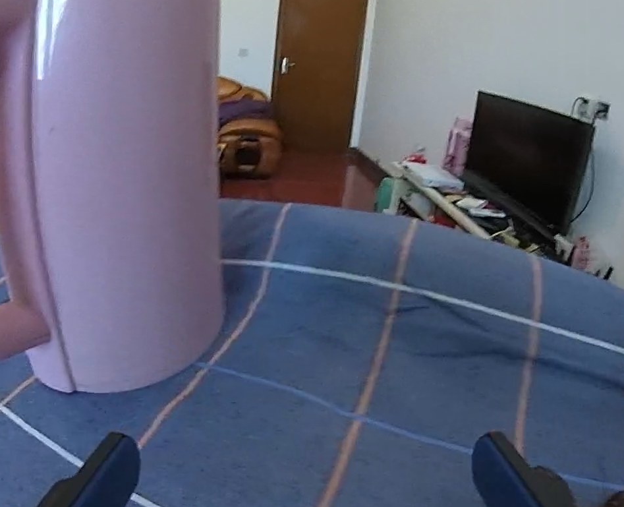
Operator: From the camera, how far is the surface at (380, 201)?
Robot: The camera is 268.4 centimetres from the surface at (380, 201).
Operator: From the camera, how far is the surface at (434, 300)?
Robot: The camera is 23.5 centimetres from the surface at (434, 300).
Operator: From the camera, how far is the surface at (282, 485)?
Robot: The camera is 14.9 centimetres from the surface at (282, 485).
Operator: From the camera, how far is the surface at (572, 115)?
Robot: The camera is 131.5 centimetres from the surface at (572, 115).
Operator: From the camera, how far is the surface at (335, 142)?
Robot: The camera is 424.4 centimetres from the surface at (335, 142).
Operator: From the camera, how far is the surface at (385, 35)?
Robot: The camera is 343.2 centimetres from the surface at (385, 35).
